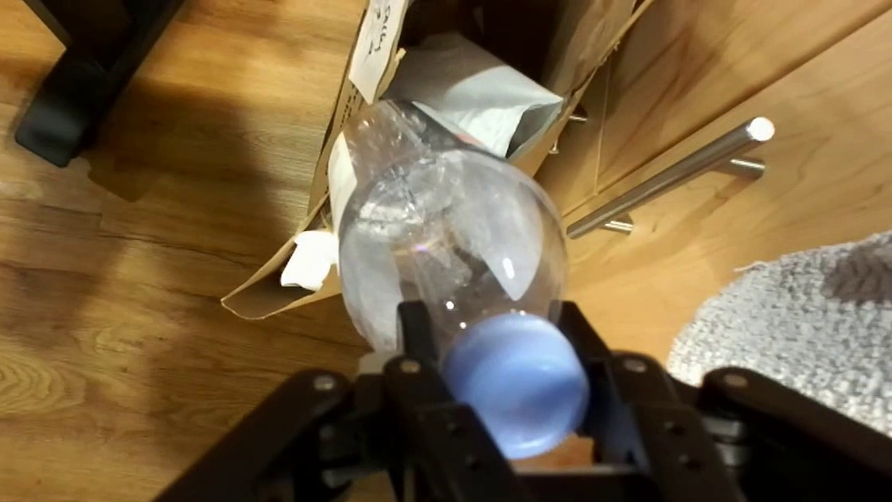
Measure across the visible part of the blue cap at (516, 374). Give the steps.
Real size ~ 3.4 cm
Edge pixels: (475, 326), (568, 435)
Size in the image = sqrt((568 - 475)**2 + (435 - 326)**2) = 143 px
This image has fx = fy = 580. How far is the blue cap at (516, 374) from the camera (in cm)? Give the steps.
Depth = focal length * real size / size in the image = 580 * 3.4 / 143 = 13.8 cm
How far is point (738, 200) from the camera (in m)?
0.294
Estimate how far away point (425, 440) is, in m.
0.095
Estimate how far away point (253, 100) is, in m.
0.883
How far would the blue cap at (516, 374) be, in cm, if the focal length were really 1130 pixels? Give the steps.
Depth = focal length * real size / size in the image = 1130 * 3.4 / 143 = 26.9 cm
